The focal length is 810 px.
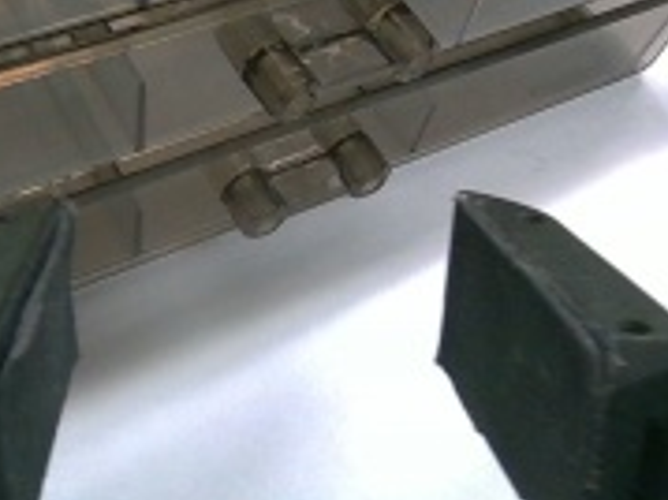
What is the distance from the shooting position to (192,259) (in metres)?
0.177

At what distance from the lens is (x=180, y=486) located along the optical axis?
153 millimetres

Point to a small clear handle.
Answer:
(307, 166)

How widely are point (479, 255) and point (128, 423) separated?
8.9 cm

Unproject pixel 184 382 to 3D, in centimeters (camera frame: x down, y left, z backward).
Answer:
(2.7, 3.0, -16.3)

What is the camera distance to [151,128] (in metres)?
0.135

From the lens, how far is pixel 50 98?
0.116 meters

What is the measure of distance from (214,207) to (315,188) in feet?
0.070

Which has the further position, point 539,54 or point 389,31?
point 539,54

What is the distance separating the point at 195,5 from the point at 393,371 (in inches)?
3.55

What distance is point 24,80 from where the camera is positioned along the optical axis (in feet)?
0.359

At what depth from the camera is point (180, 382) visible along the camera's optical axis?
0.163 metres

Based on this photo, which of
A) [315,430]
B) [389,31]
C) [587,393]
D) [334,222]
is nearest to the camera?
[587,393]

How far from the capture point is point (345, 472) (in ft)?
0.535

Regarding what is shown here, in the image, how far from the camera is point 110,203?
0.480 ft

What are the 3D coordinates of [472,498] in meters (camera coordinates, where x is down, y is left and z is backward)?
(0.048, -0.026, -0.167)

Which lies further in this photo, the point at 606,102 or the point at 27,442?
the point at 606,102
